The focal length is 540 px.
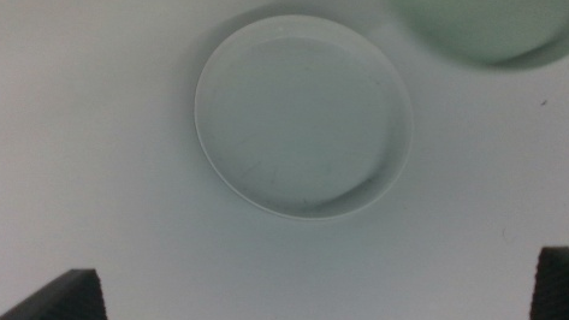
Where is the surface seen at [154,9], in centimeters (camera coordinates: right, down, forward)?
(-11.6, -13.5, 49.6)

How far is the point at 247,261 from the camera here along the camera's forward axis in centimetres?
42.7

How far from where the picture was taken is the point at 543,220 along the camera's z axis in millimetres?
485

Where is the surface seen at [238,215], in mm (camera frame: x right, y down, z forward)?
(-37, 45, 437)

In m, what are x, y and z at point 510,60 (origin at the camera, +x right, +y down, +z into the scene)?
(0.178, -0.078, 0.427)

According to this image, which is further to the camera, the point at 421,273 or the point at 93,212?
the point at 421,273

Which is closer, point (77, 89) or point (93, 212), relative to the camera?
point (93, 212)

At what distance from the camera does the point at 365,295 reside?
0.434m

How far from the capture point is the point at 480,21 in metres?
0.428

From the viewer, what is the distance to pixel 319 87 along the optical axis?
491mm

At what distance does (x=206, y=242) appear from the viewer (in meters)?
0.426

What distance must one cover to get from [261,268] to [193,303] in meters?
0.058

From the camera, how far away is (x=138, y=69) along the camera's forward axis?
0.470 metres

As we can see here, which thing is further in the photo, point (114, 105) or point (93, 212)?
point (114, 105)

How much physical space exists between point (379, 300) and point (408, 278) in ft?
0.104

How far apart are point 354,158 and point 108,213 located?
206 millimetres

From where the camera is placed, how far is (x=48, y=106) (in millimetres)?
443

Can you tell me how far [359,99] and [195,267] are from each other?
20.7 centimetres

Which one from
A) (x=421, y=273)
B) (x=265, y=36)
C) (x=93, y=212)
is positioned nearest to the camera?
(x=93, y=212)

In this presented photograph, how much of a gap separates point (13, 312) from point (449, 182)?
16.96 inches

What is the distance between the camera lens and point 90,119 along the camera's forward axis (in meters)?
0.445

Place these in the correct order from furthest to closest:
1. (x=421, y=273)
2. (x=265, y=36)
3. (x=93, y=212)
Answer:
(x=265, y=36) > (x=421, y=273) > (x=93, y=212)

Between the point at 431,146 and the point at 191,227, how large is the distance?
0.739 feet
